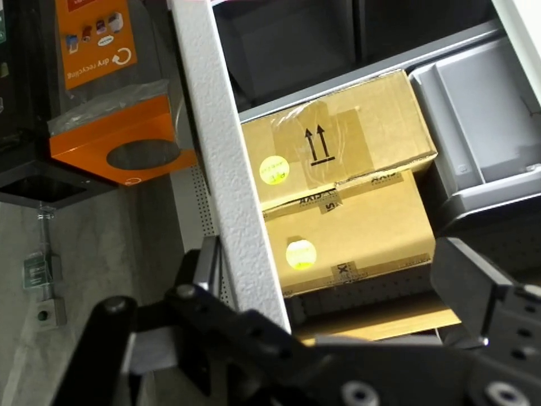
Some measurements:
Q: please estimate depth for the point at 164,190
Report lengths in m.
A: 1.207 m
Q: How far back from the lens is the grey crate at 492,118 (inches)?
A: 29.6 in
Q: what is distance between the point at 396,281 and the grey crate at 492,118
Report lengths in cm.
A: 41.3 cm
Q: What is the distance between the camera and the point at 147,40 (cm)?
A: 89.3 cm
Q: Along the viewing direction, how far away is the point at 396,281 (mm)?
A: 939 mm
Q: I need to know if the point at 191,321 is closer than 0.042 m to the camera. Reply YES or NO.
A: NO
